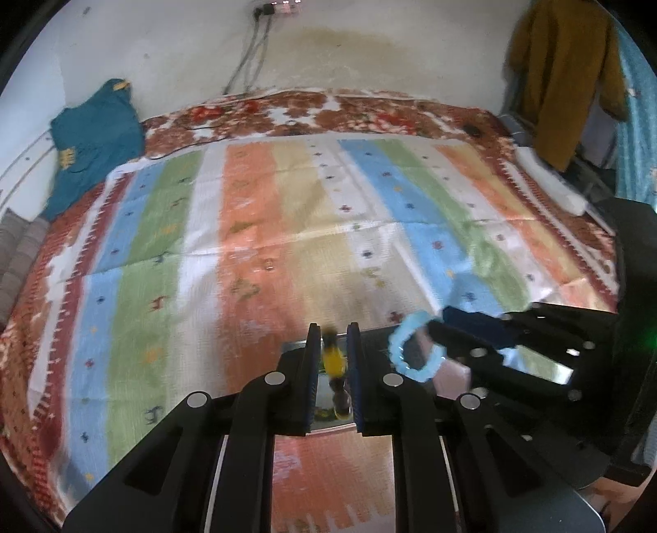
[INFO] the surface at (362, 255) depth estimate (millimeters): 393
[INFO] real distance the surface at (506, 216) to the surface at (360, 447) (millimeters): 617
[INFO] estimated depth of the surface at (360, 447) (millimeters): 218
[INFO] larger camera distance the surface at (536, 246) or the surface at (351, 143): surface at (351, 143)
